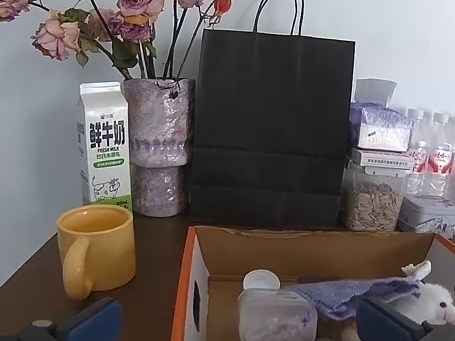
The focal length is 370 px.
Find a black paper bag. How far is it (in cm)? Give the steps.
Pixel: (271, 127)
Endpoints: (195, 98), (348, 111)
Apparent size = √((348 - 195)² + (111 - 98)²) = 154 px
True size ≈ 24.8 cm
Distance from the camera = focal length · true size / apparent size = 370 · 24.8 / 154 = 59.6 cm
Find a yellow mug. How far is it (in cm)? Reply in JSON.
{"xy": [95, 251], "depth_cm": 38.1}
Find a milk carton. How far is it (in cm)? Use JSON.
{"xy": [104, 144], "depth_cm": 53.6}
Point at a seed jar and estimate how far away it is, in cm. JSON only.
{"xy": [372, 202], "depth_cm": 60.7}
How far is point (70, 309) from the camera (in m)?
0.363
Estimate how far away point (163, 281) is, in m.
0.439
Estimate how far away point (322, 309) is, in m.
0.281
